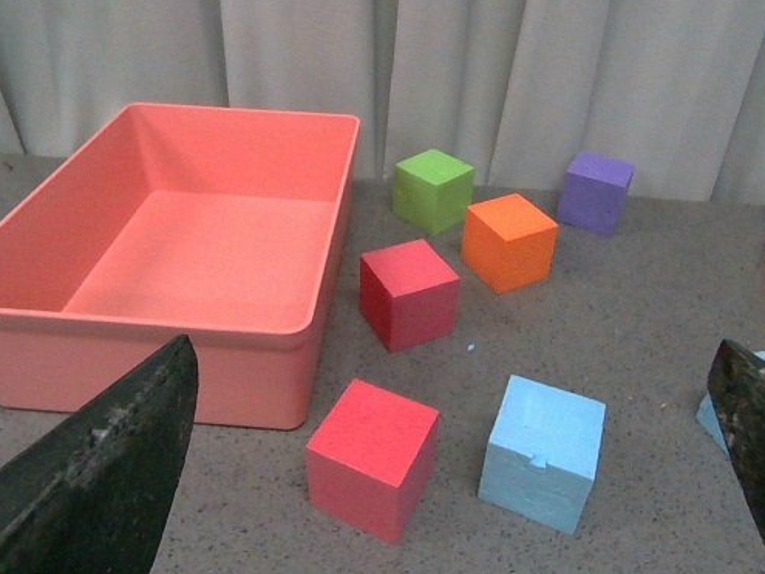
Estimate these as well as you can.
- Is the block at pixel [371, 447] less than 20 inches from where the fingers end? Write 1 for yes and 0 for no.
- 1
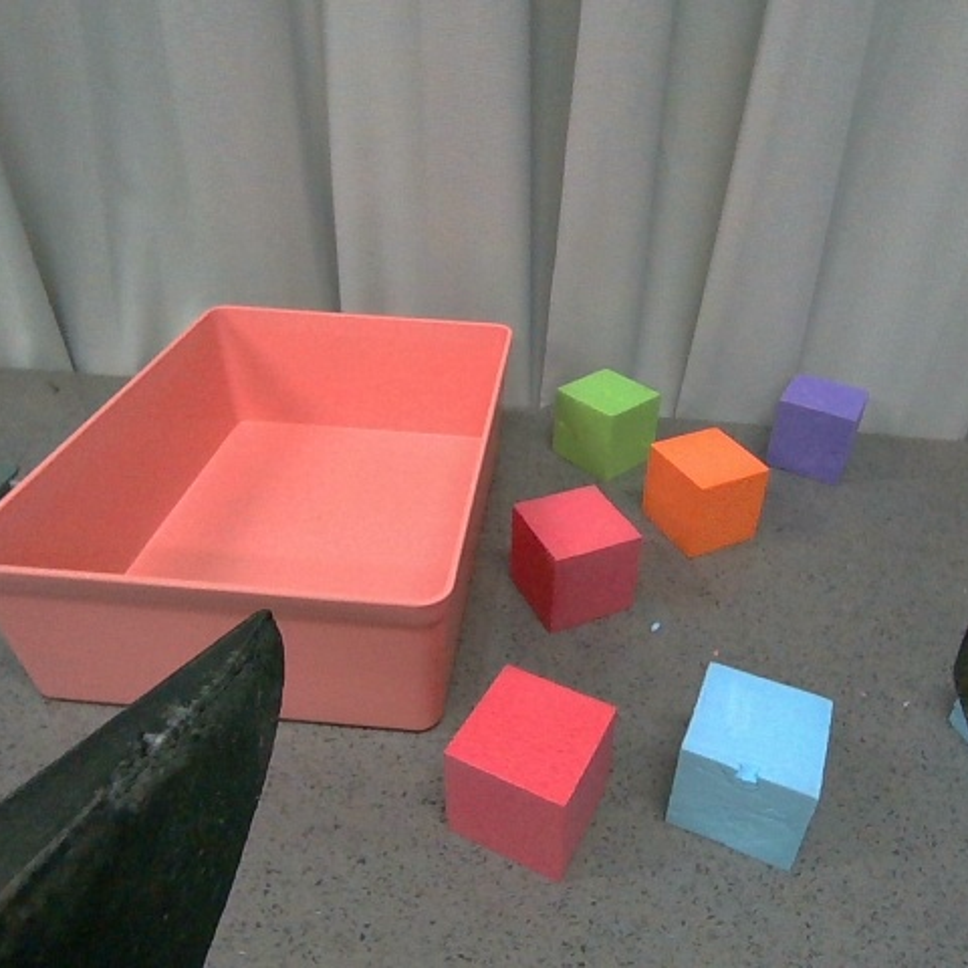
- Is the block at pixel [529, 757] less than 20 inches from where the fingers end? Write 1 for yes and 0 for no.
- 1
